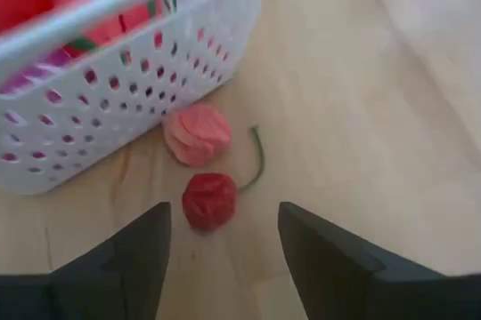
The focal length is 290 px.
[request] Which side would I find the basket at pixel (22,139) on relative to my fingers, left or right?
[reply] Pretty sure it's left.
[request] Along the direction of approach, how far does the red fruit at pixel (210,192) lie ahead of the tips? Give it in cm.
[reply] 1.3 centimetres in the pointing direction.
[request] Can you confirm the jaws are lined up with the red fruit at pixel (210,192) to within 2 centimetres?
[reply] Yes.
